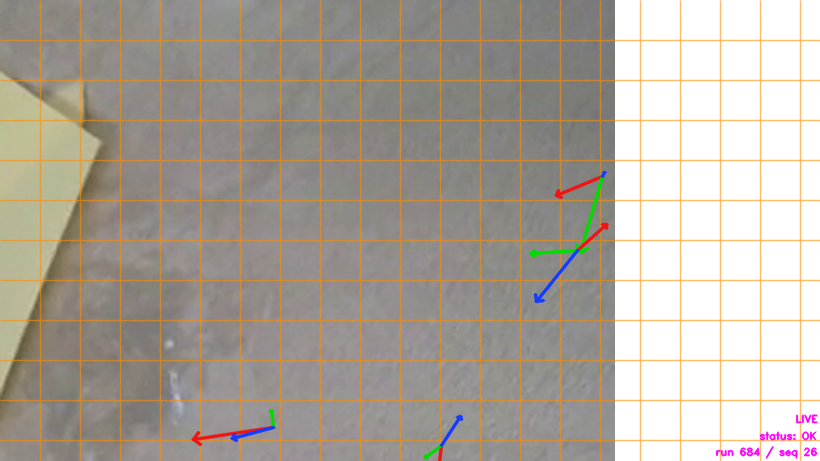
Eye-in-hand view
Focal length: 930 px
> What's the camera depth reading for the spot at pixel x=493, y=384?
6.8 inches.
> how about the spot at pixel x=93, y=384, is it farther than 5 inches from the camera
Yes.
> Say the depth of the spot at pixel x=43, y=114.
9.4 inches.
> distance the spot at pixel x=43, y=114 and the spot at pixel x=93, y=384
2.8 inches.
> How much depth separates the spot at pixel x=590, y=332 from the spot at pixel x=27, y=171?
2.9 inches.
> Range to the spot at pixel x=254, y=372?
7.8 inches.
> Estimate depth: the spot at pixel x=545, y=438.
6.6 inches.
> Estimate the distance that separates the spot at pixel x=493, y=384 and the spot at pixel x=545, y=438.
0.5 inches.
